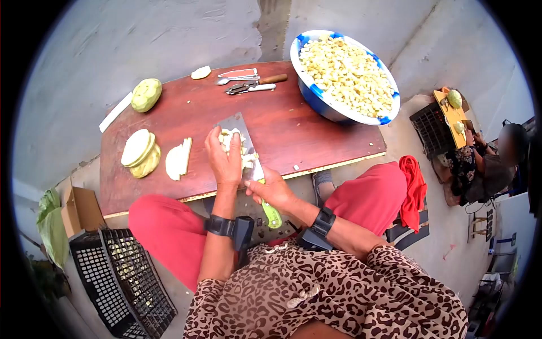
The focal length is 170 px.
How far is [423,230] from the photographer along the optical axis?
1.533ft

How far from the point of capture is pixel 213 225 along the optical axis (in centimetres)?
31.2

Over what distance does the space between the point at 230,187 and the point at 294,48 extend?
1.290 feet

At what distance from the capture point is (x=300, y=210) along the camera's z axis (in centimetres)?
33.3

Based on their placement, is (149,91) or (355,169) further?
(355,169)

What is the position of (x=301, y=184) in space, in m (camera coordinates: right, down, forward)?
(0.102, 0.042, 0.731)

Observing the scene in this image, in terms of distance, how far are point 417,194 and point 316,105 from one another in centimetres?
45.8

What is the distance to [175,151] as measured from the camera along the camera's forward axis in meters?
0.398

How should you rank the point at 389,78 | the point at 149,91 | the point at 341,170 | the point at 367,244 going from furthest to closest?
the point at 341,170, the point at 389,78, the point at 149,91, the point at 367,244

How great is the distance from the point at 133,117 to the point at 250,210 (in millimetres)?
574

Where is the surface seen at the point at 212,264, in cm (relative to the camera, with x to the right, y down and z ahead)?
(-12.6, 17.5, 28.8)

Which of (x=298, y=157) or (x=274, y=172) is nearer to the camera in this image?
(x=274, y=172)

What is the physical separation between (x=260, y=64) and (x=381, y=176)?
0.506 meters

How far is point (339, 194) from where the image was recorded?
1.365 feet

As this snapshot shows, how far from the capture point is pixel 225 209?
32.4 centimetres

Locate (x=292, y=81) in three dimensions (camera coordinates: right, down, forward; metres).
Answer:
(0.048, -0.301, 0.504)

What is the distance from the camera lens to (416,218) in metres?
0.466

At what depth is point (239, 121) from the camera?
401 millimetres

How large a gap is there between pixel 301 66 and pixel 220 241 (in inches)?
17.49

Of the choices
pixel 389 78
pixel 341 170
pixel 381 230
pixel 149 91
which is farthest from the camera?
pixel 341 170

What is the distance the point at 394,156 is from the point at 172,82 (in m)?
1.145

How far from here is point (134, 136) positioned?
1.207 ft

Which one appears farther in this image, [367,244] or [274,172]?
[274,172]
